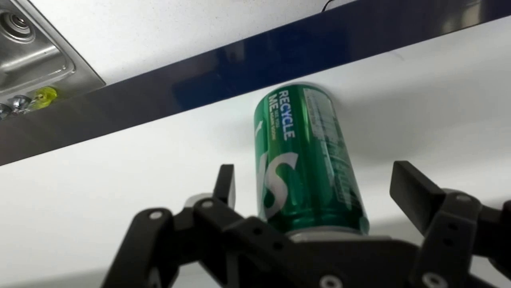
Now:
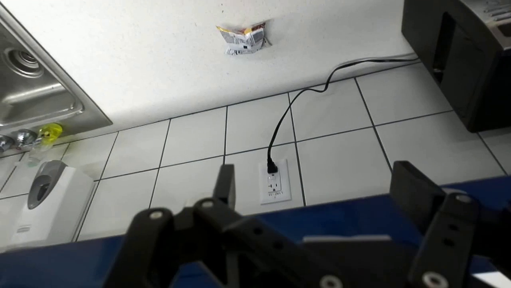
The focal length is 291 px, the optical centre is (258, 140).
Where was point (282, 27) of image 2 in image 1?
out of view
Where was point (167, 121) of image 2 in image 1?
hidden
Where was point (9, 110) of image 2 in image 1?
[4, 78]
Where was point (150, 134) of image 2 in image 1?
hidden
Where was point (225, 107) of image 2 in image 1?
hidden
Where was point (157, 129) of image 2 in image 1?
hidden
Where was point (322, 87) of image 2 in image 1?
hidden
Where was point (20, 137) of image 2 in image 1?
[15, 103]
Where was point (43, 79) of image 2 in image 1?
[36, 43]
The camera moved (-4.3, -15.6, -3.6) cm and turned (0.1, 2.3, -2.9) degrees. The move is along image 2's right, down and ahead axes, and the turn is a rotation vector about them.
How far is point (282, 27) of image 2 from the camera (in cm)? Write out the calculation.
Same point in image 1: out of view, so can't triangulate
Depth by eye ≈ 75.3 cm
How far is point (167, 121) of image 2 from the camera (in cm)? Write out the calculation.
Same point in image 1: hidden, so can't triangulate
Depth by eye ≈ 98.6 cm
